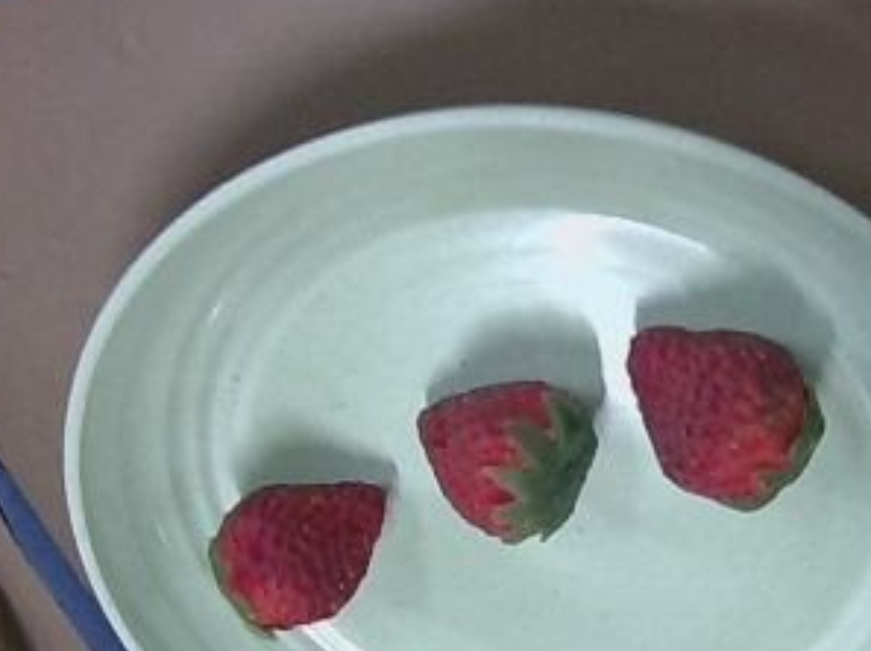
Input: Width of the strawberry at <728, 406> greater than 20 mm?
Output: Yep.
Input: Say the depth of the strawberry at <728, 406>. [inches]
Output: I'd estimate 9.6 in.
